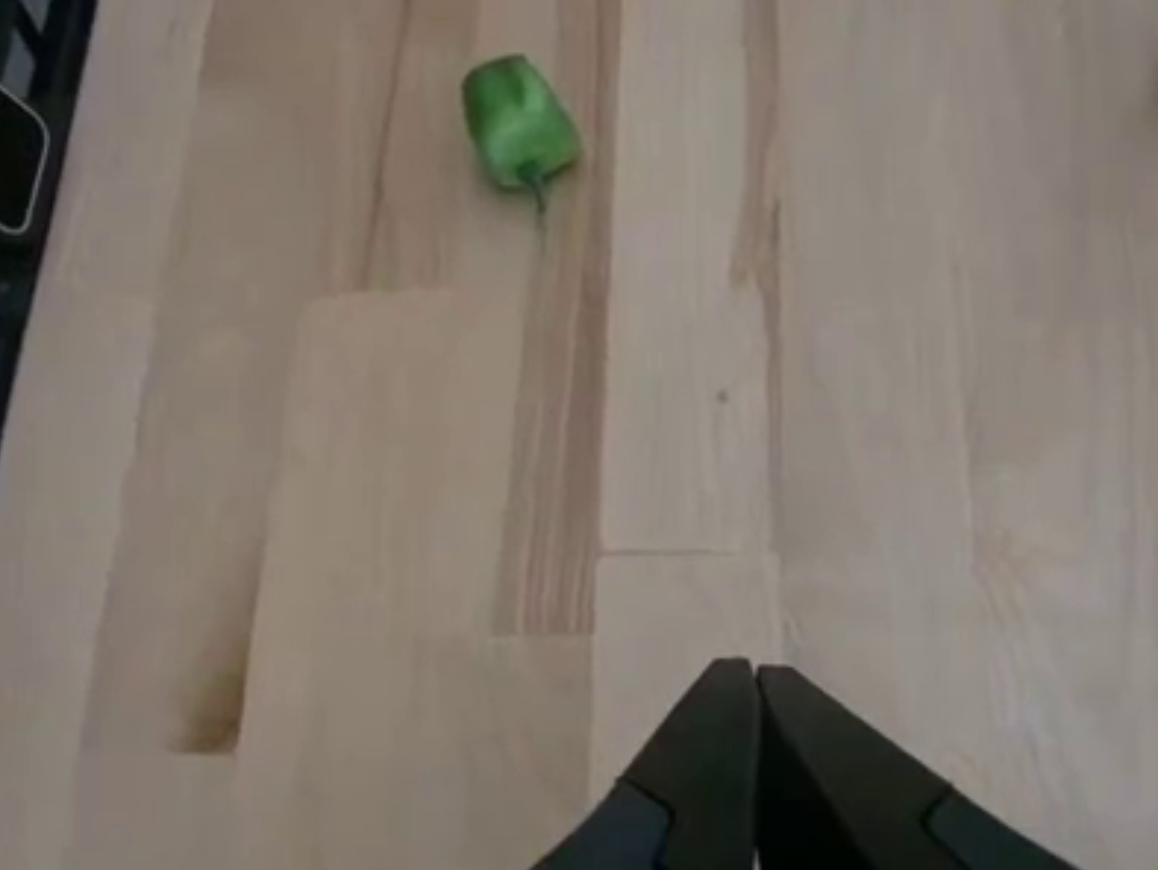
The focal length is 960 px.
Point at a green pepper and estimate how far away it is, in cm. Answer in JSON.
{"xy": [527, 142], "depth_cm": 26.2}
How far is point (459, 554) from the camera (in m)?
0.254
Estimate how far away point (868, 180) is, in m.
0.264
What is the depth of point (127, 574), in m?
0.267
